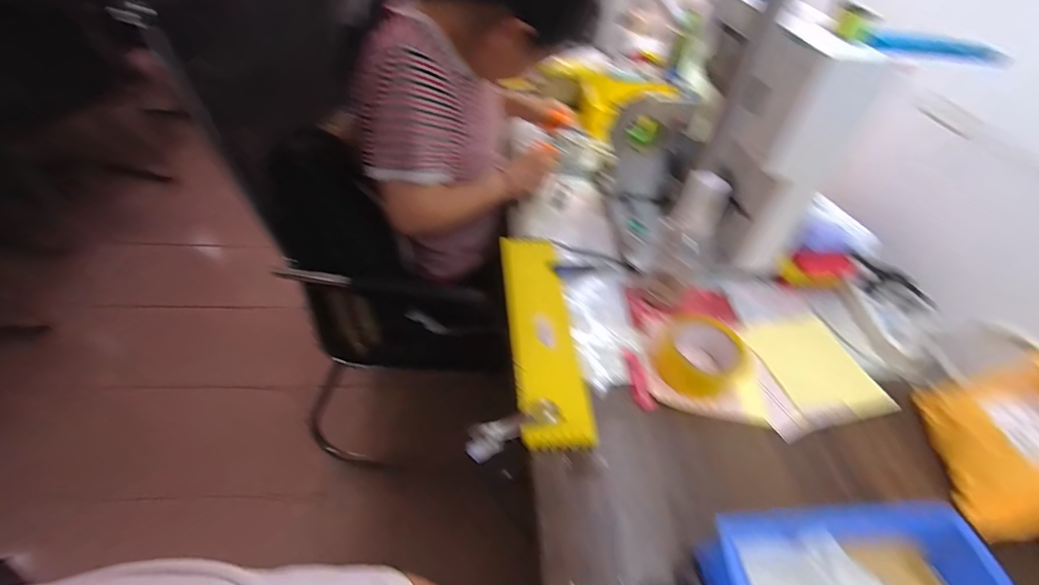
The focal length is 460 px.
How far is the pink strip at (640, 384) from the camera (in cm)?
59.4
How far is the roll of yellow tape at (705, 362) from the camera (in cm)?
59.7
